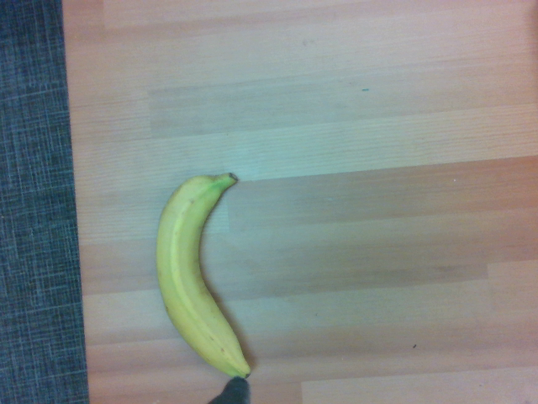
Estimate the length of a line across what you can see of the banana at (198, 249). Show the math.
Actual size ≈ 14.4 cm
Endpoints: (194, 177), (206, 361)
Size in the image = √((206 − 194)² + (361 − 177)²) = 184 px
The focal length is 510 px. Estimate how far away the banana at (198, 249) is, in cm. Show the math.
Depth = focal length × actual size / size in the image = 510 × 14.4 / 184 = 39.9 cm
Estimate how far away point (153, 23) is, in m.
0.44
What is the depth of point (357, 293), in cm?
41.4
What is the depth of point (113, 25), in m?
0.44
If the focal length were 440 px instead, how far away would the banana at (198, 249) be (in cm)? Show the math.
Depth = focal length × actual size / size in the image = 440 × 14.4 / 184 = 34.4 cm
